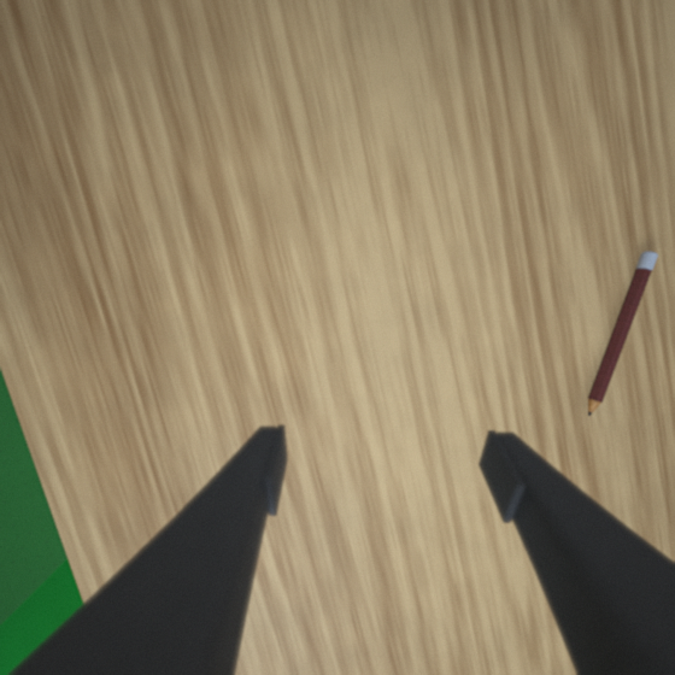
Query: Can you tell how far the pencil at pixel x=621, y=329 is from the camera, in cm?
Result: 22.4 cm
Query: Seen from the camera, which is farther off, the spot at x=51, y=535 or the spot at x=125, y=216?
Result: The spot at x=51, y=535
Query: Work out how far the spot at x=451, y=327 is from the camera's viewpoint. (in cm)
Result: 22.7 cm
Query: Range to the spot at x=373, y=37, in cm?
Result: 20.7 cm
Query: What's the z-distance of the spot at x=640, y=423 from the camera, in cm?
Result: 24.0 cm
